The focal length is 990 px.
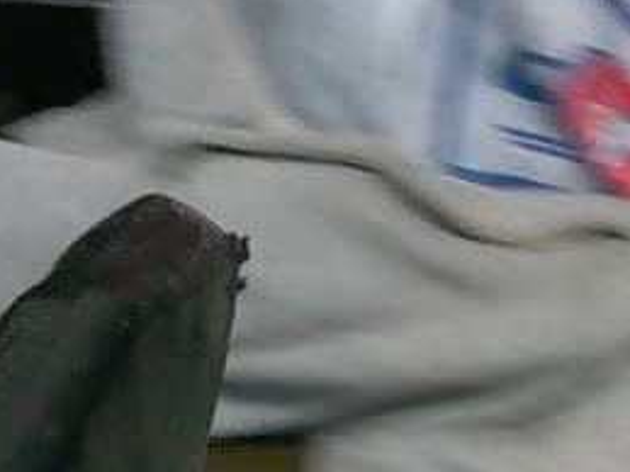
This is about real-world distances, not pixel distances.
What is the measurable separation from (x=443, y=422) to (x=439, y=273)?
0.141 feet

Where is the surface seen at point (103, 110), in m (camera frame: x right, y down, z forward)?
(-0.067, -0.041, 0.332)

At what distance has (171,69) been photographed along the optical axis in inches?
12.06

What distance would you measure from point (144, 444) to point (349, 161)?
0.571 feet

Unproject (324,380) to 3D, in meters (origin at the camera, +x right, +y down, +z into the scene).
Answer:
(0.003, 0.036, 0.251)

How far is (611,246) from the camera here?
29.0 centimetres

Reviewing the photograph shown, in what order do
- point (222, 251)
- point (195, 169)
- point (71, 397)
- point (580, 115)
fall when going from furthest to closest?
point (580, 115) > point (195, 169) > point (222, 251) > point (71, 397)

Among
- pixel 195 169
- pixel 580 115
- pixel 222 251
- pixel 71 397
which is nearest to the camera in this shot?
pixel 71 397

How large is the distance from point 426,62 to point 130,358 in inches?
10.84

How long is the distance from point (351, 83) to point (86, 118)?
8.6 cm

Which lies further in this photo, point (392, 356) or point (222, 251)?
point (392, 356)

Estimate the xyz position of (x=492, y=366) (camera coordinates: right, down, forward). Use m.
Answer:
(0.047, 0.035, 0.258)

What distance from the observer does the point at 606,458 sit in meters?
0.256

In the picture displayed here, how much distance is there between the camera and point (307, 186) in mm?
242

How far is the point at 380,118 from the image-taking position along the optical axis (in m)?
0.332

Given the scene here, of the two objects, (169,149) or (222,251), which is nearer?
(222,251)

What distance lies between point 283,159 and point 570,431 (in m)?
0.107

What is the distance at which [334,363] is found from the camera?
24.9cm

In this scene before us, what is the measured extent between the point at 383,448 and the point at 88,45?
0.529ft

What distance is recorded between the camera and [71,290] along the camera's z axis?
0.263ft

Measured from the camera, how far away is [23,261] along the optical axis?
24.2 cm

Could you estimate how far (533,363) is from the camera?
261 mm
